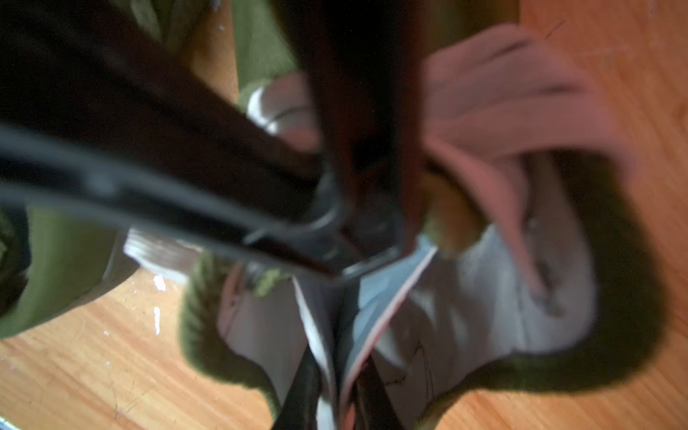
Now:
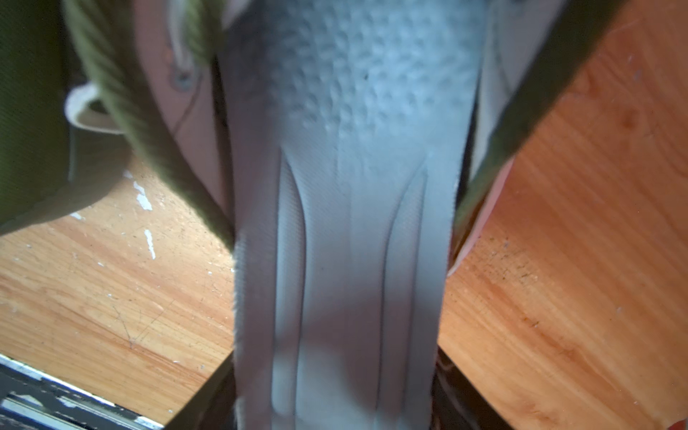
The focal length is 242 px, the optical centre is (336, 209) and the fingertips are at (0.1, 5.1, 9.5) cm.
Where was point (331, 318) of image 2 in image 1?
out of view
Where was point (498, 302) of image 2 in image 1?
[484, 413]
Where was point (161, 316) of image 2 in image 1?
[152, 390]
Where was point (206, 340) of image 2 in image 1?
[192, 418]
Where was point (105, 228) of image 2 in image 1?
[118, 302]
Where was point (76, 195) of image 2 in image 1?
[104, 288]
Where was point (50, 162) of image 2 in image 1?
[92, 269]
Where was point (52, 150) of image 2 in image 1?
[97, 260]
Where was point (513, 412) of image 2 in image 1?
out of view
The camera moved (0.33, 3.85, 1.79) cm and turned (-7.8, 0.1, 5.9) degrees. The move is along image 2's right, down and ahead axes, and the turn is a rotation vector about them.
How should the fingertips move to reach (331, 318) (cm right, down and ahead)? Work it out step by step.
Match in image 1: out of view, so can't triangulate
Depth by eye ≈ 6.7 cm
Right of the camera ≈ -0.1 cm
Down from the camera ≈ 2.8 cm
From the fingertips = (right, down, depth) - fingertips = (-0.1, 2.8, 6.7) - (0.1, 5.1, 9.5) = (-0.2, -2.3, -2.8) cm
Would the fingertips close on that exact spot? no
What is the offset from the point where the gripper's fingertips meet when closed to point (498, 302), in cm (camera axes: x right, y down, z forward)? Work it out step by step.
Match in image 1: (484, 413)
Lens distortion: small, but non-square pixels can throw off triangulation
Depth by eye ≈ 16.9 cm
Right of the camera ≈ 11.3 cm
Down from the camera ≈ 6.1 cm
From the fingertips = (right, down, depth) - fingertips = (11.3, 6.1, 16.9) - (0.1, 5.1, 9.5) = (11.2, 1.0, 7.4) cm
Would the fingertips close on that exact spot? no
